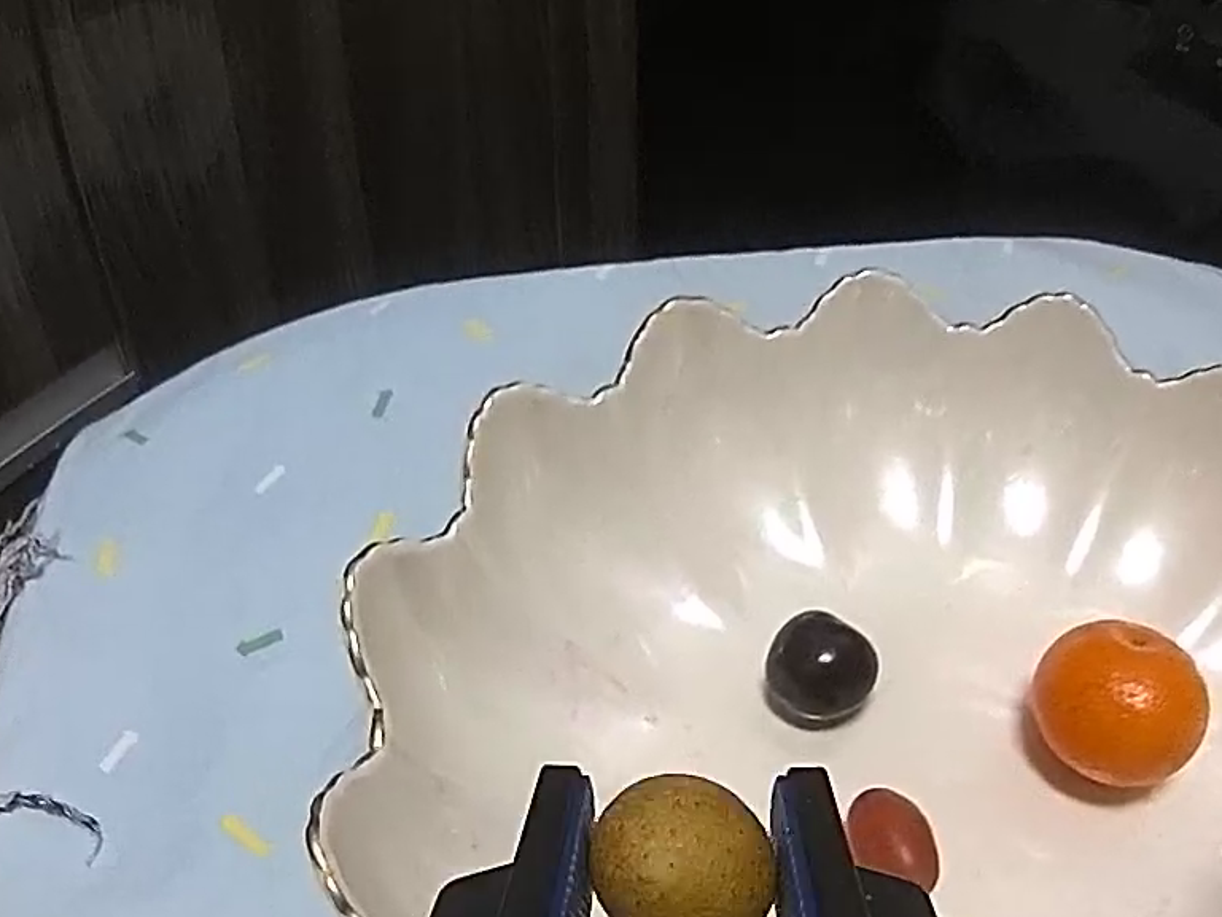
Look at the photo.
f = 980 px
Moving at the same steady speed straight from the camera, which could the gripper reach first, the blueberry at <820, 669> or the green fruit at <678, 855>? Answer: The green fruit.
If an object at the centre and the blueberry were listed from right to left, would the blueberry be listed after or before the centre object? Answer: Before.
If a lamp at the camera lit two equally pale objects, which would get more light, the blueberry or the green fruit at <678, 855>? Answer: The green fruit.
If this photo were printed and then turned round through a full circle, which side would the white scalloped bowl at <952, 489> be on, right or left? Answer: Right.
